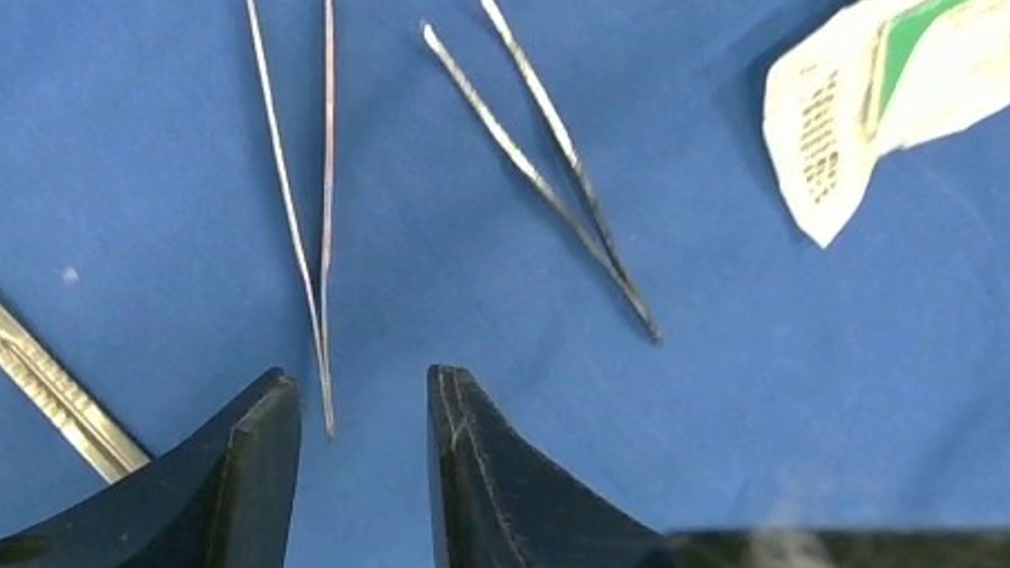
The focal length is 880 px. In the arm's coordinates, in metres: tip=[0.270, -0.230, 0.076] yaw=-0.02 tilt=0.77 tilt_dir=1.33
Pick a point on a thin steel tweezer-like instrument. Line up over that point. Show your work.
Thin steel tweezer-like instrument: at (597, 242)
Going straight down, the gripper lands at: (321, 332)
Offset right in the image ≈ 0.068 m
Offset up in the image ≈ 0.018 m
Image right, in the arm's axes = (cos(yaw), sin(yaw)) = (cos(-0.02), sin(-0.02)) = (1.000, -0.020)
Image up, in the arm's axes = (-sin(yaw), cos(yaw)) = (0.020, 1.000)
Move = offset right × image right + offset up × image up = 0.068 × (1.000, -0.020) + 0.018 × (0.020, 1.000) = (0.068, 0.017) m
Target = tip + move = (0.270, -0.230) + (0.068, 0.017) = (0.338, -0.213) m
Distance to move = √(0.068² + 0.017²) = 0.070 m
Lined up before the move (within 0.02 m)? 0.070 ≥ 0.02, so no
